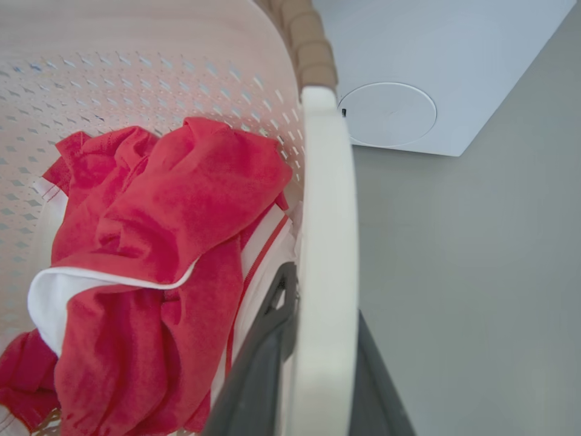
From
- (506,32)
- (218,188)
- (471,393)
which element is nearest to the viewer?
(218,188)

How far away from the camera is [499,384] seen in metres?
0.255

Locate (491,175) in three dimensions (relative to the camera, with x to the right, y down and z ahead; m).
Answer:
(0.205, -0.043, 0.290)

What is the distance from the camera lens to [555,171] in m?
0.278

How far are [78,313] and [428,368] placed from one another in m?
0.281

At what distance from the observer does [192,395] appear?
0.147 m

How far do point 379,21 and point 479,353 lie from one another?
11.58 inches

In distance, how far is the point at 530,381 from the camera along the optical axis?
250 millimetres

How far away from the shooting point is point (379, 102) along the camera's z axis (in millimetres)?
265

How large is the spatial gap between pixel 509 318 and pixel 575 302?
61 mm

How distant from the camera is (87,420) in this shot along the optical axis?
14.2 centimetres

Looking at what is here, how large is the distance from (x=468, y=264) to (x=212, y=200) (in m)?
0.257

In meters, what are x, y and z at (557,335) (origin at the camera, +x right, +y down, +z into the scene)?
(0.244, 0.108, 0.251)

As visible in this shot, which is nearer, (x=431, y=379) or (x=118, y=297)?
(x=118, y=297)

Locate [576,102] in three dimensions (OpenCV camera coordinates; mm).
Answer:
(297, -120, 283)

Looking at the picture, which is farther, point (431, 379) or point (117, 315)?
point (431, 379)

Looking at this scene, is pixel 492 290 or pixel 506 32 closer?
pixel 506 32

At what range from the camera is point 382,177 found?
1.020 ft

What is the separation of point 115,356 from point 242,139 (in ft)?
0.411

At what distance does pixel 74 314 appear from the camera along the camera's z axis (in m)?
0.138

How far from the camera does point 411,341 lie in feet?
0.907

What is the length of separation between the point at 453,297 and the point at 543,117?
21.0 centimetres

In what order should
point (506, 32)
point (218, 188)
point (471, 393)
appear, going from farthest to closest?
point (471, 393) > point (506, 32) > point (218, 188)
